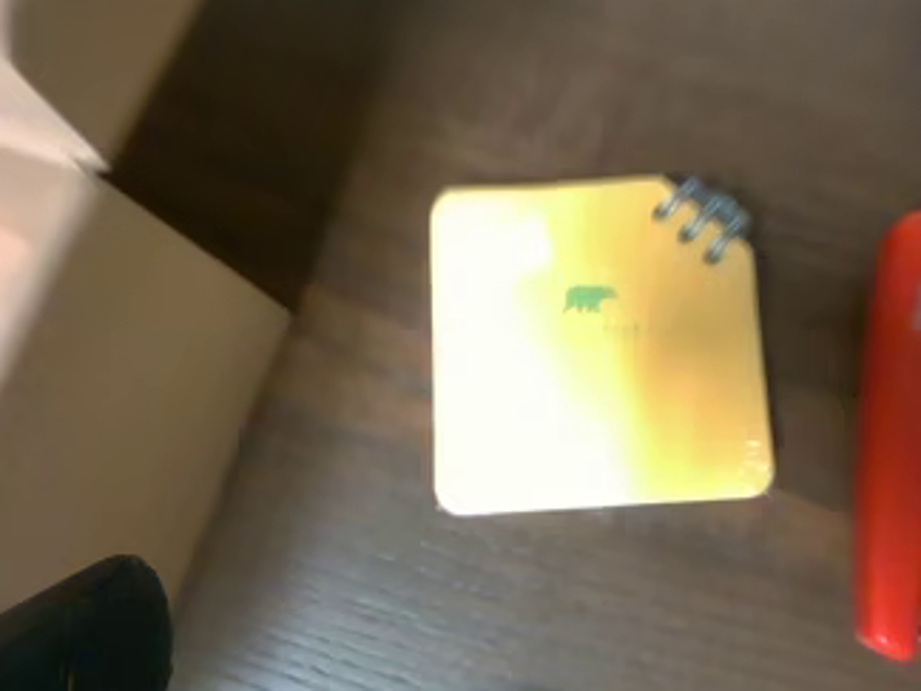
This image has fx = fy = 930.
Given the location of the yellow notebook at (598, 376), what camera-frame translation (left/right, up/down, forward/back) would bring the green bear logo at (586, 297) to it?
right 0.3 centimetres, then down 1.9 centimetres, then back 0.4 centimetres
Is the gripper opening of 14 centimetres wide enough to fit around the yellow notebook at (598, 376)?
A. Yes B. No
A
